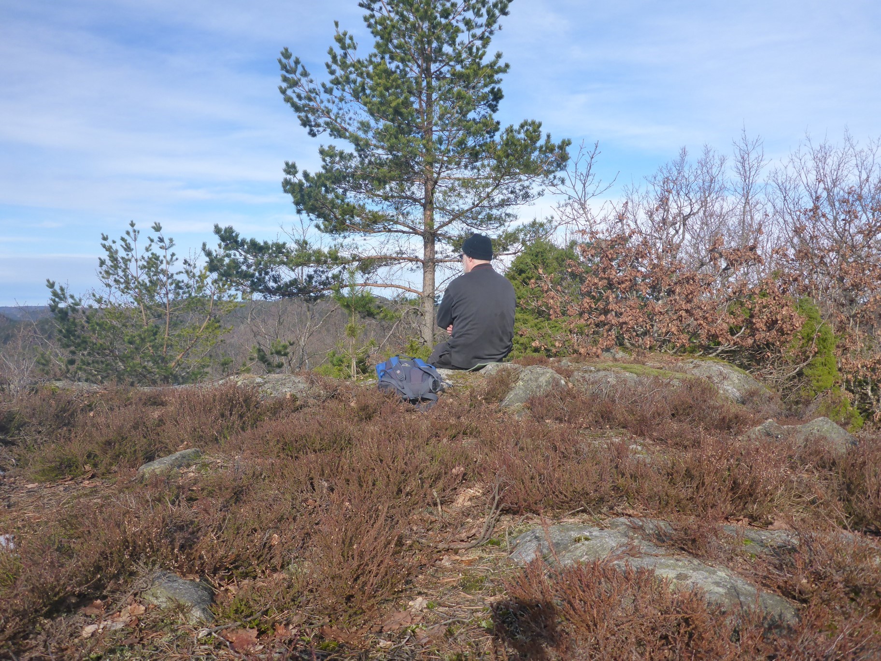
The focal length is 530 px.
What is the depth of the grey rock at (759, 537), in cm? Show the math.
Opposite edges: (723, 532), (797, 539)
True size ≈ 36.5 cm
Size in pixels = √((797 - 723)² + (539 - 532)²) = 74 px
Depth = focal length · true size / size in pixels = 530 · 36.5 / 74 = 261.4 cm
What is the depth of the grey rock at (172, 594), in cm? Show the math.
Opposite edges: (143, 592), (213, 619)
True size ≈ 33.7 cm
Size in pixels = √((213 - 143)² + (619 - 592)²) = 75 px
Depth = focal length · true size / size in pixels = 530 · 33.7 / 75 = 238.1 cm
